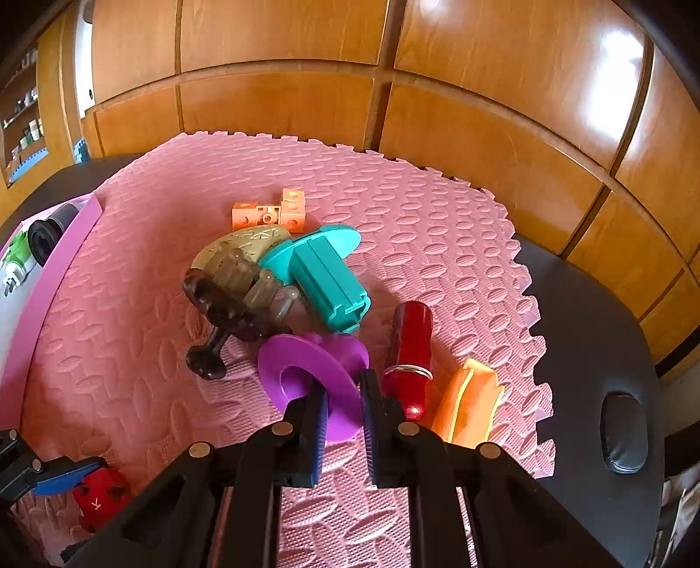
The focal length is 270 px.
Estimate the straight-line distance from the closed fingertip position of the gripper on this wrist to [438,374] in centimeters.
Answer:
6.6

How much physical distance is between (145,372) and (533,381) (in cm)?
26.9

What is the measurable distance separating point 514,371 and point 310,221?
0.686 feet

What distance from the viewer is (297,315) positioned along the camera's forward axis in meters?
0.172

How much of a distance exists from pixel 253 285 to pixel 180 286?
0.096 meters

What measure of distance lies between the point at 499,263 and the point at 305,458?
0.257 m

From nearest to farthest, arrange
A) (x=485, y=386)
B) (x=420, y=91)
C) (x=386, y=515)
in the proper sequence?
1. (x=386, y=515)
2. (x=485, y=386)
3. (x=420, y=91)

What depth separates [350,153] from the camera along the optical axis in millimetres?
345

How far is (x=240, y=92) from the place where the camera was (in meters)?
0.318

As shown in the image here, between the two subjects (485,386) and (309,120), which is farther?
(309,120)

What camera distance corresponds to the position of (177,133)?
39.0 centimetres

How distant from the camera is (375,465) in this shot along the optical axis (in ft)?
0.218

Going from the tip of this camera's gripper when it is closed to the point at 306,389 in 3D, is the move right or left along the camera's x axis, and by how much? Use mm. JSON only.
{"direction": "left", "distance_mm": 18}

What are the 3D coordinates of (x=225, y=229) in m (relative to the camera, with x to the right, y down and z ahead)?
(-0.104, -0.066, 0.214)

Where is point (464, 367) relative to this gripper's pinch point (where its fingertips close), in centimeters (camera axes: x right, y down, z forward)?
(6.9, 0.0, 1.4)

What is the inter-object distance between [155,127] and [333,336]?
63.2 centimetres

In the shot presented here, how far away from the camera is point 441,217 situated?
0.890 ft

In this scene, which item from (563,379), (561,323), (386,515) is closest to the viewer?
(386,515)

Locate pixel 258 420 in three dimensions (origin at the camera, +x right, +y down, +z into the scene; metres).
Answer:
(-0.045, 0.061, 0.128)

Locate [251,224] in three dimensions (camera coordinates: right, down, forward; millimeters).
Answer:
(-75, -65, 200)

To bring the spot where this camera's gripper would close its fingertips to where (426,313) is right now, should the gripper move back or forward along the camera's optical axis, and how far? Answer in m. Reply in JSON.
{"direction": "forward", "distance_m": 0.028}

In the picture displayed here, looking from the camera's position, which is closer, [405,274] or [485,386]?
[485,386]

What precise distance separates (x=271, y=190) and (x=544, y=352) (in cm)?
30.6

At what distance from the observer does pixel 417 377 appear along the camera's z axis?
5.10 inches

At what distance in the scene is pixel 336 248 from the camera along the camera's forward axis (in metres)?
0.176

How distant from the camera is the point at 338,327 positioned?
6.10 inches
